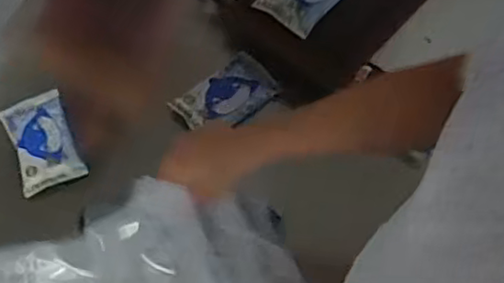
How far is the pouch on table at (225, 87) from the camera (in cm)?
91.3
